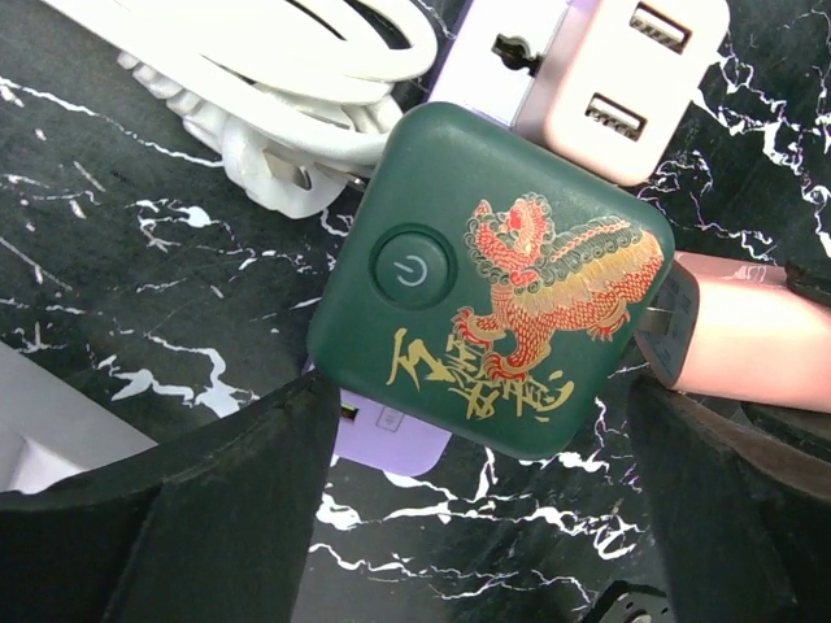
[request] Name the side of the green adapter seen at (505,256) where the beige adapter seen at (631,52) isn't, right or left.
[reply] Left
[request] Is the green adapter seen at (505,256)'s pixel column index in the image higher than the beige adapter seen at (631,52)'s?
[reply] No
[request] With y pointing up, when moving the mouse from the green adapter seen at (505,256) to the plug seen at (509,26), is the vertical offset negative or positive?
[reply] Positive
